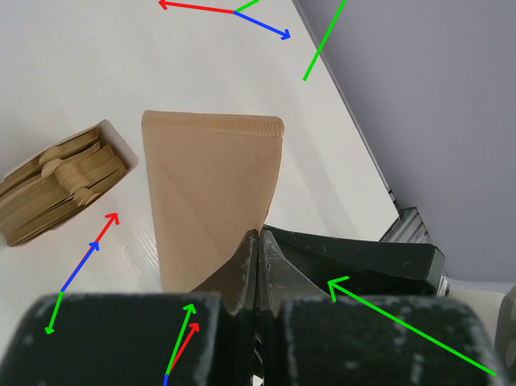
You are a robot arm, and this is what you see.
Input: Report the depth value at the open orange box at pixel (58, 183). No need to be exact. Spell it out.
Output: thirty-one centimetres
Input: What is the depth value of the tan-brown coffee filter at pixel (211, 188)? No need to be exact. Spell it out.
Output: eighteen centimetres
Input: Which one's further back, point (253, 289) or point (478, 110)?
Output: point (478, 110)
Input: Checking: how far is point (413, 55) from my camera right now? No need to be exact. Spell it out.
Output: seventy-one centimetres
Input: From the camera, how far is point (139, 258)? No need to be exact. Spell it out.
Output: forty-three centimetres
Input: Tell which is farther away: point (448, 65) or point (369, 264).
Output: point (448, 65)
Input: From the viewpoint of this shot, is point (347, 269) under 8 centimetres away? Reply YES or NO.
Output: NO
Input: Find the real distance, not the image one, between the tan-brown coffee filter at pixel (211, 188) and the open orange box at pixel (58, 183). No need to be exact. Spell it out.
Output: twenty-two centimetres
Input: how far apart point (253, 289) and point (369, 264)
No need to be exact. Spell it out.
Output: ten centimetres
